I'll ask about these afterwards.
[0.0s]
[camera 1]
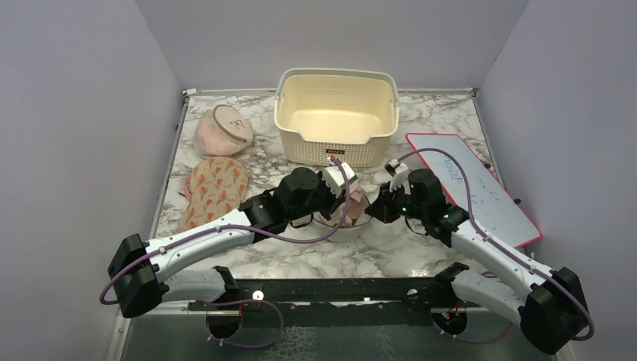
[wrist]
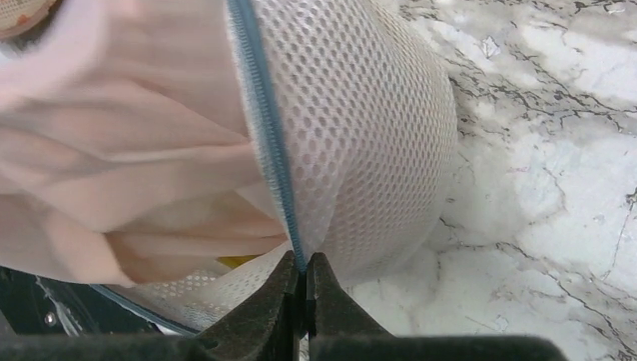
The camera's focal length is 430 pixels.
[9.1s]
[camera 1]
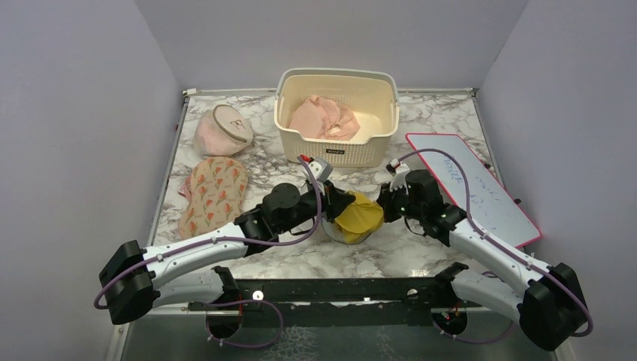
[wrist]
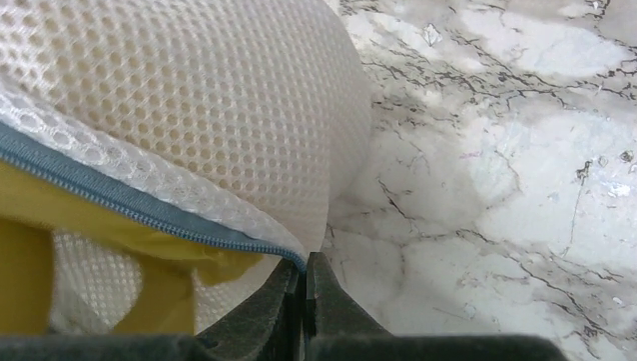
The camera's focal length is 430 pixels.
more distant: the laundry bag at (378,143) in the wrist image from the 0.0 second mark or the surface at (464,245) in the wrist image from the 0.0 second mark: surface at (464,245) in the wrist image from the 0.0 second mark
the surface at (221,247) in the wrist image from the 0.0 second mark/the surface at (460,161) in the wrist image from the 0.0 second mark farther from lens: surface at (460,161) in the wrist image from the 0.0 second mark
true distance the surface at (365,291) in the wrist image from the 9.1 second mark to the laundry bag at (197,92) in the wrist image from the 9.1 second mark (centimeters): 15
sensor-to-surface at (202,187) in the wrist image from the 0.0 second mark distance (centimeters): 13
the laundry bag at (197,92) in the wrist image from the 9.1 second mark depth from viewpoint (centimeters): 12
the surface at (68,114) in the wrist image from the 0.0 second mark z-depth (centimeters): 10
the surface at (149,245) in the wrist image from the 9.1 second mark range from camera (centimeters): 12
